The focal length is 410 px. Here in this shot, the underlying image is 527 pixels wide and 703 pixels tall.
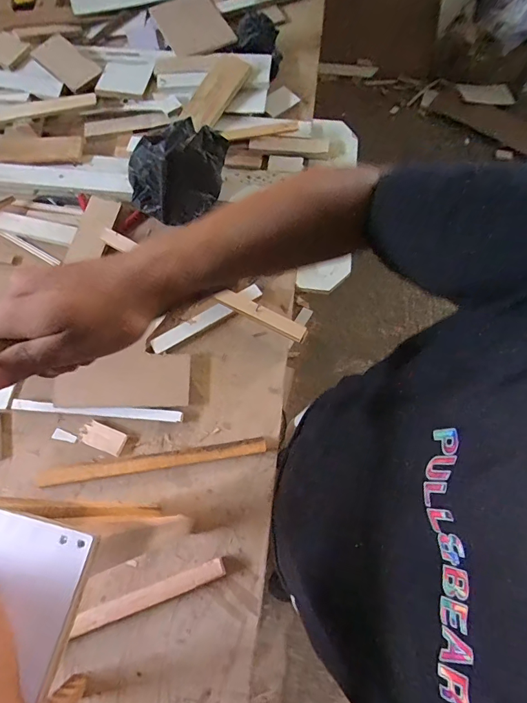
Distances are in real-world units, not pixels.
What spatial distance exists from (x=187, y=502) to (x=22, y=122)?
39.28 inches

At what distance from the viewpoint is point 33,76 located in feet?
3.49

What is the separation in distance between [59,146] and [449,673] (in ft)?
3.83

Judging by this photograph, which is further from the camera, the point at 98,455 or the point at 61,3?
the point at 61,3

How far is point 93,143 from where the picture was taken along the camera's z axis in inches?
41.44

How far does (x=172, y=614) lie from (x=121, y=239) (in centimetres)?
71.6

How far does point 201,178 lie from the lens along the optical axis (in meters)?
0.88

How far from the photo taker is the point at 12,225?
0.94 metres

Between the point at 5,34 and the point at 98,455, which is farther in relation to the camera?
the point at 5,34

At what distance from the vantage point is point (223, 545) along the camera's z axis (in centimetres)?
71.8

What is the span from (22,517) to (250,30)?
122.0cm

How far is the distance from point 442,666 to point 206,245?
90.2 centimetres

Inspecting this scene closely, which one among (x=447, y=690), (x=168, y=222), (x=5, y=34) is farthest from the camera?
(x=5, y=34)

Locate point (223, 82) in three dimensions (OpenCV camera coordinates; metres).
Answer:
(-0.097, -0.659, 1.000)

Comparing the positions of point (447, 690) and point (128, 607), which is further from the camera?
point (128, 607)

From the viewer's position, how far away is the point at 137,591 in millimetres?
664

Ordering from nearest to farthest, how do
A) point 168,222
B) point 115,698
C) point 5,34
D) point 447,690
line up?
1. point 447,690
2. point 115,698
3. point 168,222
4. point 5,34

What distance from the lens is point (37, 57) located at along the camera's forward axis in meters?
1.06

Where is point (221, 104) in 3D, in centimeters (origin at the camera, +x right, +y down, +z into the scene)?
(-10.5, -61.4, 101.5)

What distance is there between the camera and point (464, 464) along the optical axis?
9.95 inches

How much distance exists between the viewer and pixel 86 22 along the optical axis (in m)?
1.13

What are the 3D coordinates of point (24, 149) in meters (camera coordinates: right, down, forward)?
(-0.579, -0.490, 0.991)

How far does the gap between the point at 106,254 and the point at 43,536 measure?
28.05 inches
